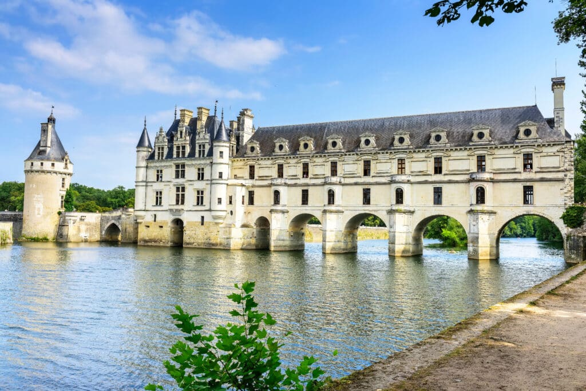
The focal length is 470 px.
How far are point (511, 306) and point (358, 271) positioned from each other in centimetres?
1898

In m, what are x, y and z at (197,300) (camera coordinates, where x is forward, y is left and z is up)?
(19.81, 4.03, -4.46)

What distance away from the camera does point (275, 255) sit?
43.2 meters

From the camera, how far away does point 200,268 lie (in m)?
31.7

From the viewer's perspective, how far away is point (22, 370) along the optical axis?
11.3m

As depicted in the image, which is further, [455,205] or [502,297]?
[455,205]

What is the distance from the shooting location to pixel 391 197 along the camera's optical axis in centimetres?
4353

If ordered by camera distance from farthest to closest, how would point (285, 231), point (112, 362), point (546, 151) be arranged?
point (285, 231) > point (546, 151) > point (112, 362)

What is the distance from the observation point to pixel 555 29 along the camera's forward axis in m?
20.2

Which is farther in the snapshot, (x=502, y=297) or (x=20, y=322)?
(x=502, y=297)

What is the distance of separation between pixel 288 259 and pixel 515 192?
19.8 m

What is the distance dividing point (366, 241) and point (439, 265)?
41.6 metres

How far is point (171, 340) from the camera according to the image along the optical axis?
1388 centimetres

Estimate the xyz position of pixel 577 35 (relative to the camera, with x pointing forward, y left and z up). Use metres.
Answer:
(19.48, -11.83, 6.67)

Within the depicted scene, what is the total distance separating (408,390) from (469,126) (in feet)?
130

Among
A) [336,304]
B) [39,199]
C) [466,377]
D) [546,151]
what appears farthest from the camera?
[39,199]

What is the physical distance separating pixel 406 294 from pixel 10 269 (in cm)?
2392

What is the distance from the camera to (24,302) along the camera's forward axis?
18969 millimetres

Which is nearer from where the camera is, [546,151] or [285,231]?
[546,151]

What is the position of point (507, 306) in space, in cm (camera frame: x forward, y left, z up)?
(1294, -593, -307)

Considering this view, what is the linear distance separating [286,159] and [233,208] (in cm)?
796

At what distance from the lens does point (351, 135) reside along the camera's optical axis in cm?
4788

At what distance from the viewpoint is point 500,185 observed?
130 feet
